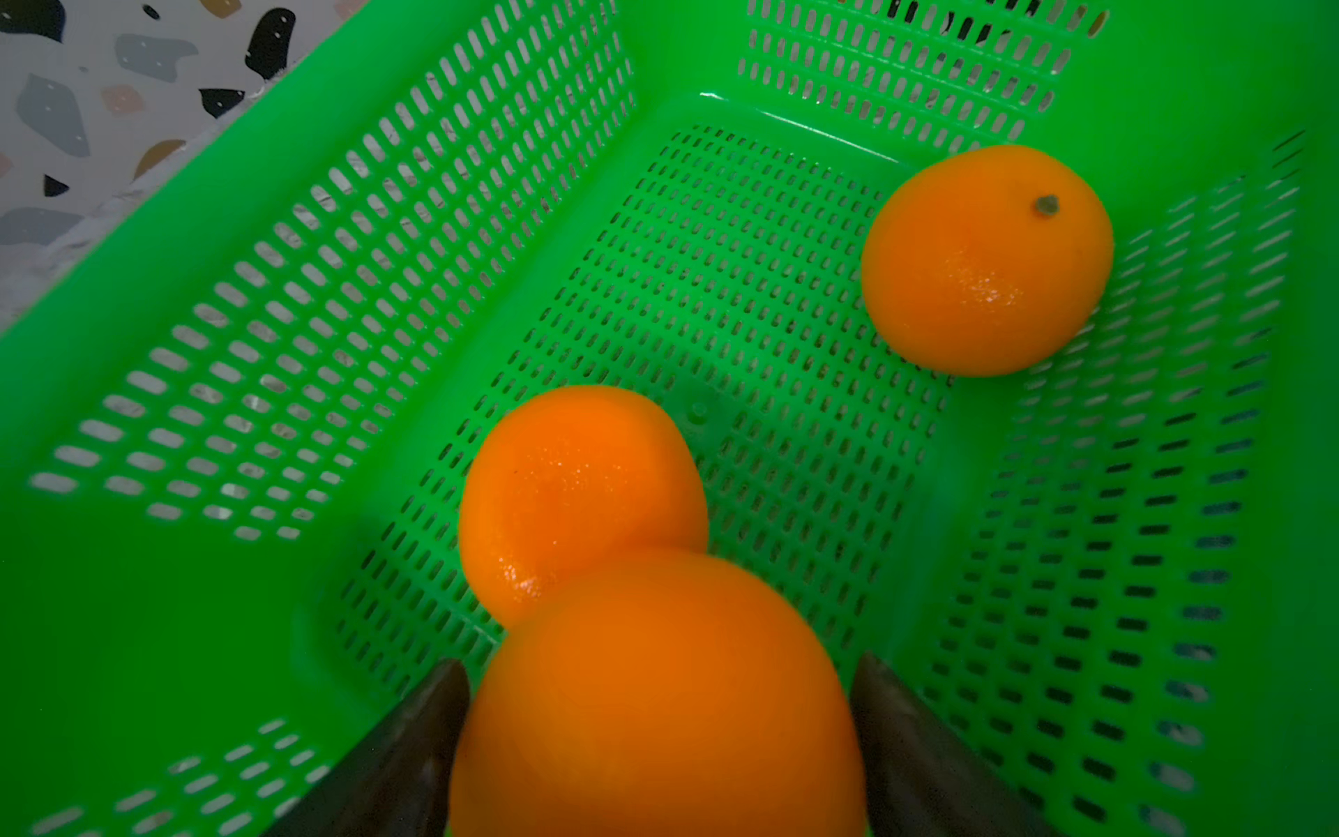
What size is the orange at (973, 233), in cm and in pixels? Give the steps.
Actual span ≈ 7.0 cm
Endpoints: (940, 162), (1034, 362)
Span in pixels = √((1034 − 940)² + (362 − 162)²) = 221 px
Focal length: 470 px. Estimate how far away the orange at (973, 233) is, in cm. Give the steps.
Depth = focal length × actual span / span in pixels = 470 × 7.0 / 221 = 14.9 cm
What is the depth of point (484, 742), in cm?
7.5
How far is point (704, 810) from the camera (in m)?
0.064
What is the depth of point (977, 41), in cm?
18.2
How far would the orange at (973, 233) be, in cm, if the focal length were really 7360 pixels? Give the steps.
Depth = focal length × actual span / span in pixels = 7360 × 7.0 / 221 = 233.1 cm
